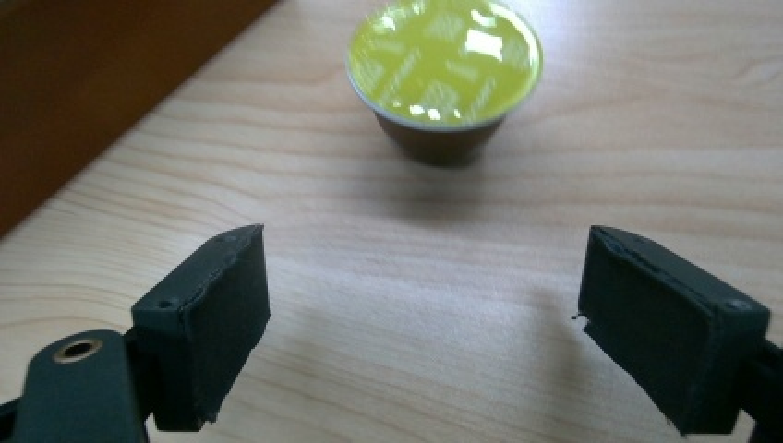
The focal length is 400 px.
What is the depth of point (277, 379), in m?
0.107
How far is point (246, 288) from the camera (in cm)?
7.9
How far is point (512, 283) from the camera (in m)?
0.116
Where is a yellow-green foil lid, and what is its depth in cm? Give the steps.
Pixel: (447, 58)
Edge pixels: (348, 64), (542, 64)
Size in pixels = 542 - 348 = 194 px
Actual size ~ 5.2 cm
Distance = focal length * actual size / size in pixels = 400 * 5.2 / 194 = 10.7 cm
